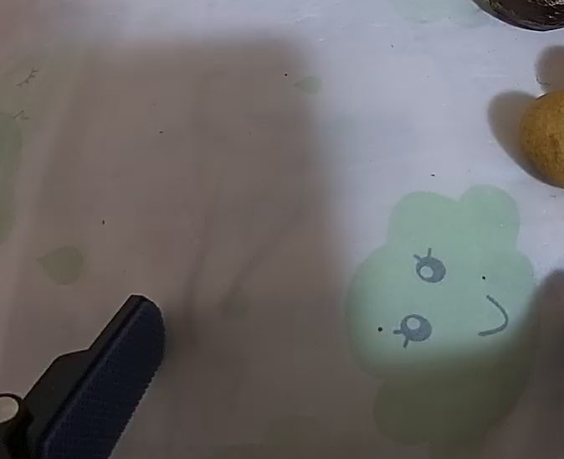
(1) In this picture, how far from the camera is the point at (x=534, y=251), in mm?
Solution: 116 millimetres
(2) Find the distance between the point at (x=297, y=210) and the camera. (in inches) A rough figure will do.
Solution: 5 inches
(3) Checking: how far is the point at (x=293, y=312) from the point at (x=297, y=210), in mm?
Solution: 27 millimetres
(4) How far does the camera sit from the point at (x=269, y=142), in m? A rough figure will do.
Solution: 0.14 metres
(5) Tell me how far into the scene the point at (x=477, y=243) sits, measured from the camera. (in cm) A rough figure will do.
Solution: 12 centimetres
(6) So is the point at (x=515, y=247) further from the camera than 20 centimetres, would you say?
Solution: No
